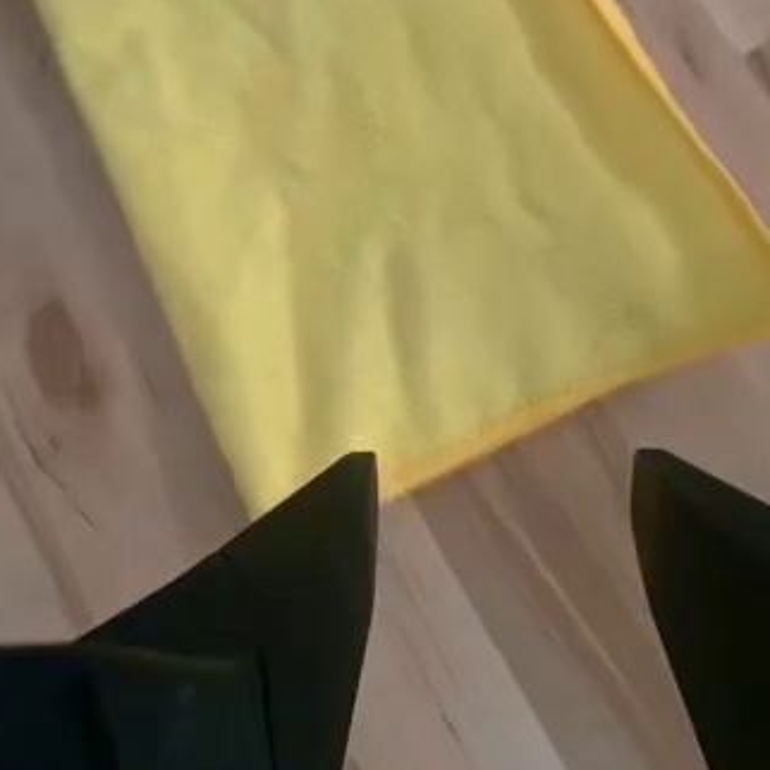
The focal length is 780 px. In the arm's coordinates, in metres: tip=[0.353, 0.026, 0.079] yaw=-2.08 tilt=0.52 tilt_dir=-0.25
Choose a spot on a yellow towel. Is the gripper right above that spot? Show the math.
Yellow towel: at (450, 233)
Where the gripper would land: (531, 477)
Error right in the image: about -0.020 m
Error up in the image: about 0.063 m
Image right, in the arm's axes = (cos(yaw), sin(yaw)) = (cos(-2.08), sin(-2.08)) = (-0.487, -0.873)
Image up, in the arm's axes = (-sin(yaw), cos(yaw)) = (0.873, -0.487)
Move = error right * image right + error up * image up = -0.020 * (-0.487, -0.873) + 0.063 * (0.873, -0.487) = (0.065, -0.013) m
New position = tip + move = (0.353, 0.026) + (0.065, -0.013) = (0.418, 0.013) m
Length of the move = sqrt(0.065^2 + (-0.013)^2) = 0.066 m
Lined up (within 0.02 m)? 0.066 >= 0.02, so no
